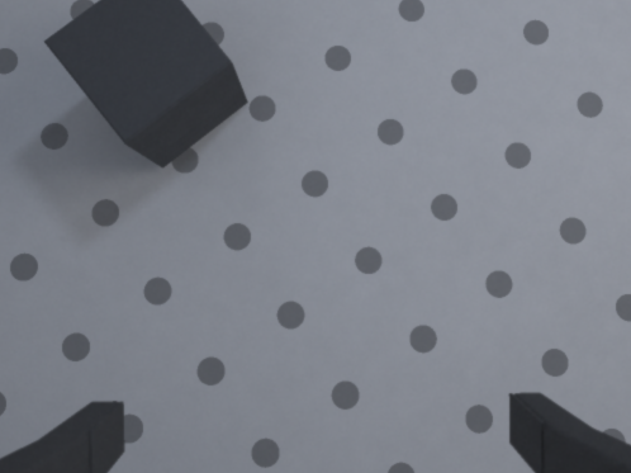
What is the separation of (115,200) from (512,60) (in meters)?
0.197

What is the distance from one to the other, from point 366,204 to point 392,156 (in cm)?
2.6

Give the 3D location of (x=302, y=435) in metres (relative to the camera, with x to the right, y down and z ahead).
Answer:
(-0.006, 0.088, 0.230)

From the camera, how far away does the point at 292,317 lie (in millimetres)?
233

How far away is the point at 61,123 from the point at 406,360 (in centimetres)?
19.2

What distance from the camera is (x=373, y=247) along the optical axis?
9.24 inches

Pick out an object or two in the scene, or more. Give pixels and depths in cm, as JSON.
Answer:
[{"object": "cube", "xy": [150, 67], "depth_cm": 18.8}]

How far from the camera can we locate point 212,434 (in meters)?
0.230

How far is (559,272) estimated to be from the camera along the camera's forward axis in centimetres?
23.5

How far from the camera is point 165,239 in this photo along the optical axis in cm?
23.4

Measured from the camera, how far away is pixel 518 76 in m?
0.239

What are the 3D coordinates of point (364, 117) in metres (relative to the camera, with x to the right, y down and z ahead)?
(0.023, -0.056, 0.238)

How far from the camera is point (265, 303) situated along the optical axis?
9.17 inches

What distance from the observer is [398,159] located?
0.237m

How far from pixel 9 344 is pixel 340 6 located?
0.216m
